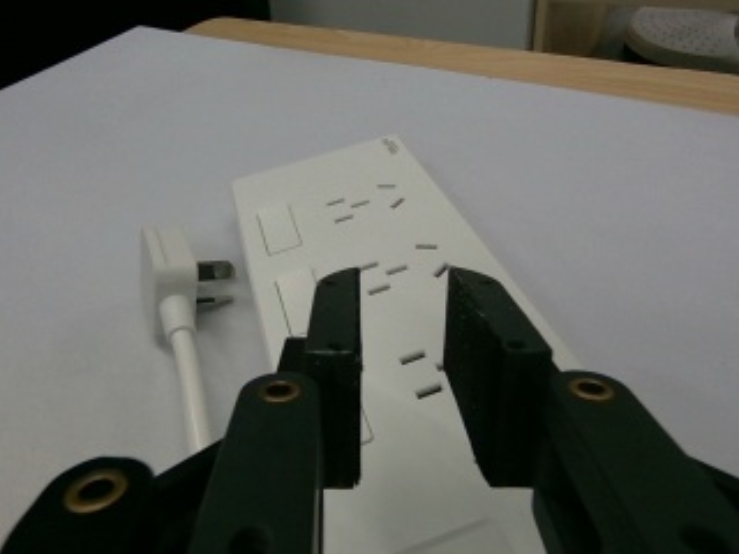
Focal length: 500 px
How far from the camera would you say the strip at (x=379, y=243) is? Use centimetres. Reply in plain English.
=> The distance between the lens and the strip at (x=379, y=243) is 19.0 cm.
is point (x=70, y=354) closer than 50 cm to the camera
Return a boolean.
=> true
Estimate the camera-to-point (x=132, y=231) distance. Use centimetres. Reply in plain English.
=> The estimated depth of point (x=132, y=231) from the camera is 26.1 cm.
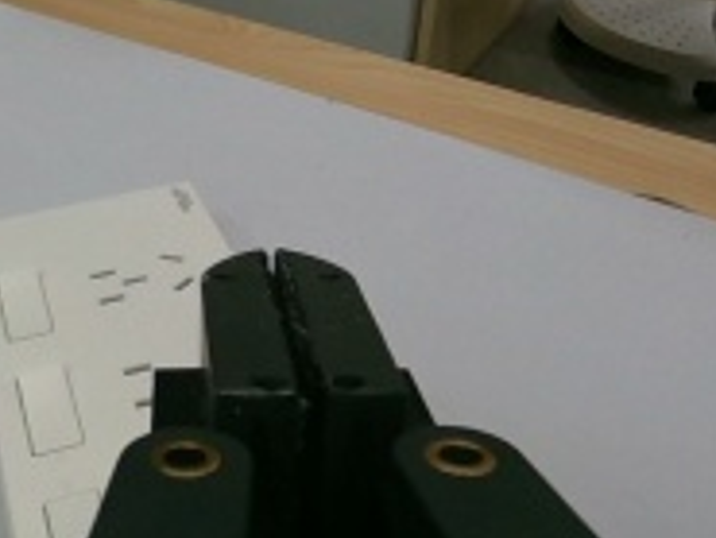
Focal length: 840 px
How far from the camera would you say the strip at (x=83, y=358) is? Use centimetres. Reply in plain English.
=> The distance between the lens and the strip at (x=83, y=358) is 23.0 cm.
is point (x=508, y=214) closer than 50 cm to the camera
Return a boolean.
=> true
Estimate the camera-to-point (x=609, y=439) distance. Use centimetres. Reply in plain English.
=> The estimated depth of point (x=609, y=439) from the camera is 26.2 cm.
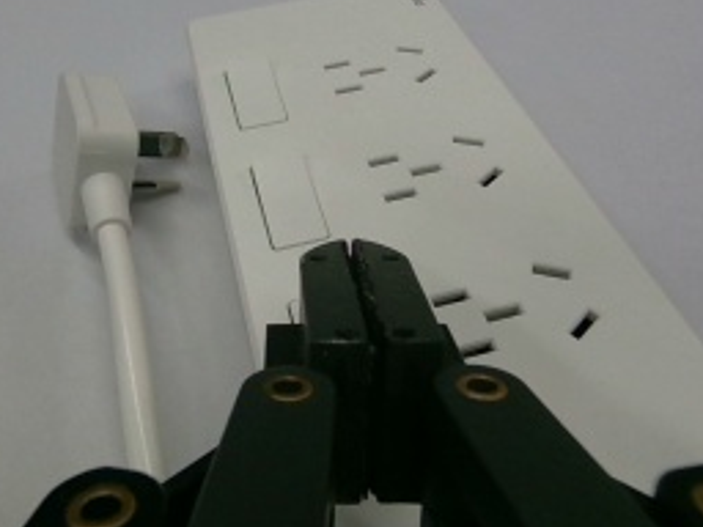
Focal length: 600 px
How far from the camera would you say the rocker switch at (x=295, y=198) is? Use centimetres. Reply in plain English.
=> The distance between the lens and the rocker switch at (x=295, y=198) is 14.4 cm.
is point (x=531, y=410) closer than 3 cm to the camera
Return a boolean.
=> false
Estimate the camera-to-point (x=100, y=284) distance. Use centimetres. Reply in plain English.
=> The estimated depth of point (x=100, y=284) from the camera is 15.9 cm.
